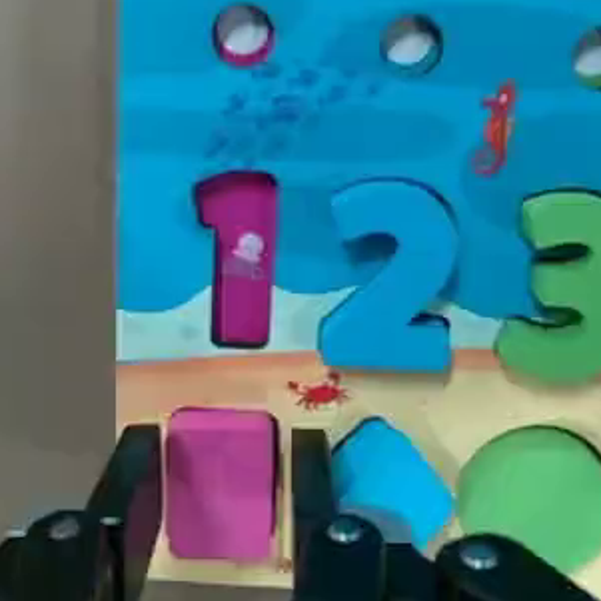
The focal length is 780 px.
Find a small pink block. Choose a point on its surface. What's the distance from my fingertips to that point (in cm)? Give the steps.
Where the fingertips would meet: at (229, 467), depth ≈ 15.6 cm
Small pink block: at (220, 450), depth ≈ 16.5 cm
Forward = object depth - fingertip depth = 16.5 - 15.6 = 0.9 cm
Right of the fingertips ≈ -0.2 cm
Down from the fingertips ≈ -0.1 cm
Total distance = √(forward² + right² + down²) = √(0.9² + (-0.2)² + (-0.1)²) = 0.9 cm
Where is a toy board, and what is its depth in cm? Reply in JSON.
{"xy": [514, 46], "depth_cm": 14.9}
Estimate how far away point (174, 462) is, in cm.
16.5
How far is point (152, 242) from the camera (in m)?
0.160
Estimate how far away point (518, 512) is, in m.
0.166
